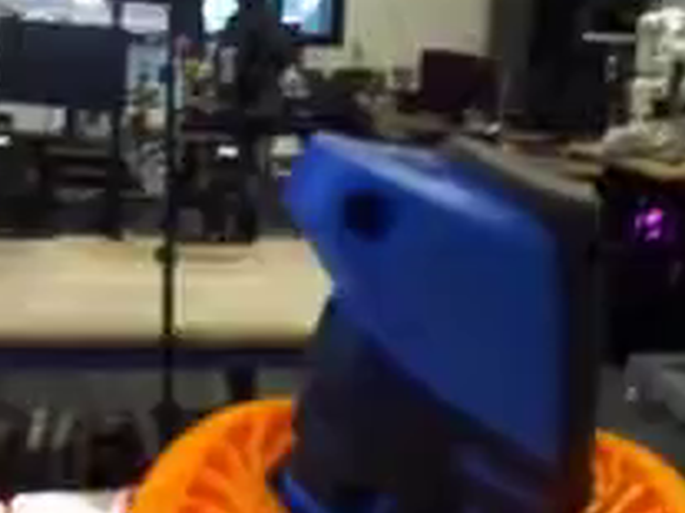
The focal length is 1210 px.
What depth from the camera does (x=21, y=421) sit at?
285.0cm

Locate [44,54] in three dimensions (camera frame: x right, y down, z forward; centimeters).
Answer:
(-97.0, -65.5, 408.6)

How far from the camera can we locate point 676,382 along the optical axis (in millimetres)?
3845

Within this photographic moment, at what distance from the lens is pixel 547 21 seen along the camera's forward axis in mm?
5810

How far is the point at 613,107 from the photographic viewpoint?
539.1 centimetres

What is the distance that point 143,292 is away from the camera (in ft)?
7.869

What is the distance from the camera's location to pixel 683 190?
4088 mm

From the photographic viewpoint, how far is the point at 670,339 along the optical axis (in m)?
4.474

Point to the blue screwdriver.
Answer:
(448, 382)

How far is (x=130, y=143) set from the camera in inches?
162.59
